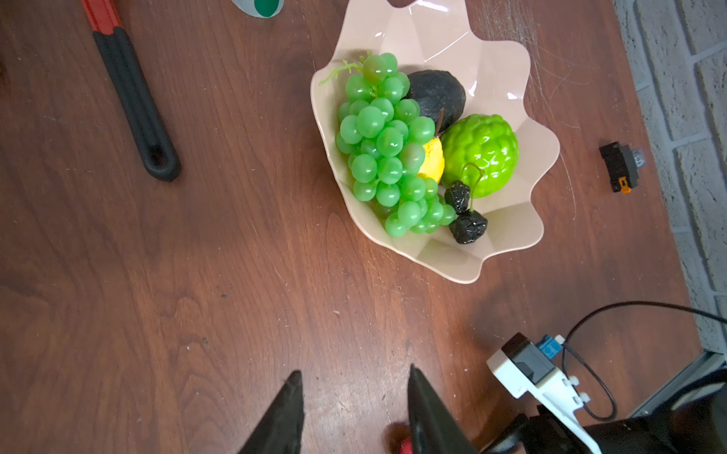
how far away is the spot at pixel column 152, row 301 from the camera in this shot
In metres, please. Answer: 0.195
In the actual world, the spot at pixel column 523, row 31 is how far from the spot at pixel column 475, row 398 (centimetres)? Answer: 48.9
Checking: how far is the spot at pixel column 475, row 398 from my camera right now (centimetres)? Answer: 28.2
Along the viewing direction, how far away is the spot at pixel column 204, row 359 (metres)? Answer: 0.202
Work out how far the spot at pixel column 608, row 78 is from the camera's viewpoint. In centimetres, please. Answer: 45.5
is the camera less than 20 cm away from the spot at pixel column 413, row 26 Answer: No.
